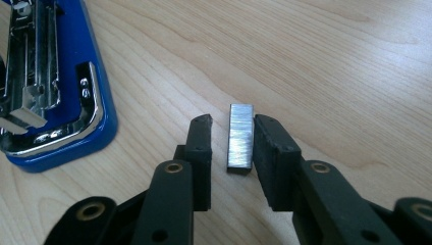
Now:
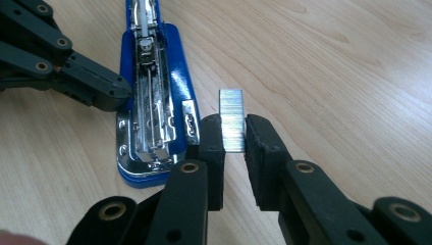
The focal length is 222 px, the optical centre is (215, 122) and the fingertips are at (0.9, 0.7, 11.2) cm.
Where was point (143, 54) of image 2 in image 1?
[18, 19]
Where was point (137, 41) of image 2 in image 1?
[12, 5]
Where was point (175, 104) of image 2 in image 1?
[64, 68]
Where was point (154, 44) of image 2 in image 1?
[35, 7]
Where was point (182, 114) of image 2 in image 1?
[75, 79]
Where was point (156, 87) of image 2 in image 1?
[35, 51]
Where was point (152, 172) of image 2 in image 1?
[39, 146]
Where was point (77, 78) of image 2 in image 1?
out of view
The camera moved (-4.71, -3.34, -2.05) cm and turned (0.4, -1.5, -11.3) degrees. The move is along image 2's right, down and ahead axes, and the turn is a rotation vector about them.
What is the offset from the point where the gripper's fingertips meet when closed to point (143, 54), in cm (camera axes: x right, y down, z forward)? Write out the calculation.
Match in image 1: (18, 19)
Lens distortion: small
Without the rotation = (18, 19) rotated by (-0.4, 1.5, 11.3) degrees = (52, -12)
Parallax in x = 52 - 143 = -91 px
Pixels from centre = 52 - 215 = -163 px
Depth = (focal length · move right - pixels from centre · move ahead) / parallax = (222 · (-4.71) - (-163) · (-2.05)) / (-91) = (-1045.62 - 334.15) / (-91) = -1379.77 / (-91) = 15.2 cm
Right of the camera = (x - centre x) · depth / focal length = (143 - 215) · 15.2 / 222 = -4.9 cm
Down from the camera = (y - centre y) · depth / focal length = (54 - 122) · 15.2 / 222 = -4.7 cm
Offset = (right, down, depth) - fingertips = (-4.9, -4.7, 15.2) - (0.9, 0.7, 11.2) = (-5.8, -5.4, 4.0) cm
Between the fingers? no
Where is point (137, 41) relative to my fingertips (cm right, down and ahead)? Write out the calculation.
Match in image 1: (12, 5)
Lens distortion: small
Without the rotation = (12, 5) rotated by (-0.4, 1.5, 11.3) degrees = (49, -26)
Parallax in x = 49 - 137 = -88 px
Pixels from centre = 49 - 215 = -166 px
Depth = (focal length · move right - pixels from centre · move ahead) / parallax = (222 · (-4.71) - (-166) · (-2.05)) / (-88) = (-1045.62 - 340.3) / (-88) = -1385.92 / (-88) = 15.7 cm
Right of the camera = (x - centre x) · depth / focal length = (137 - 215) · 15.7 / 222 = -5.5 cm
Down from the camera = (y - centre y) · depth / focal length = (41 - 122) · 15.7 / 222 = -5.7 cm
Offset = (right, down, depth) - fingertips = (-5.5, -5.7, 15.7) - (0.9, 0.7, 11.2) = (-6.4, -6.4, 4.5) cm
Between the fingers? no
